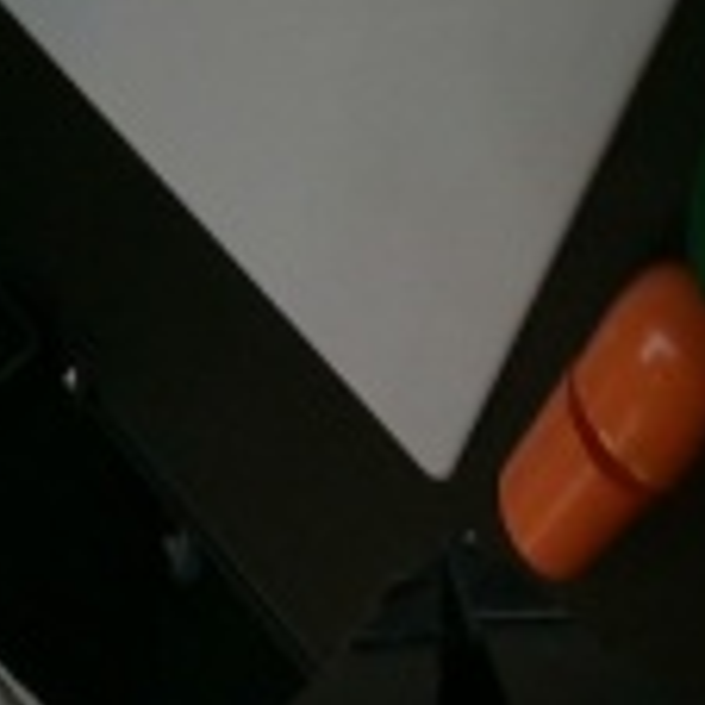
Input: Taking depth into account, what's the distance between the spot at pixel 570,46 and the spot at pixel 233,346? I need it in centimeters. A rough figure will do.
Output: Best guess: 16 centimetres.
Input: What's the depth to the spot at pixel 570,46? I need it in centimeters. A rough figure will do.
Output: The depth is 27 centimetres.
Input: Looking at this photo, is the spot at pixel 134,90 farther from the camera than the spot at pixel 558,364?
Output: yes
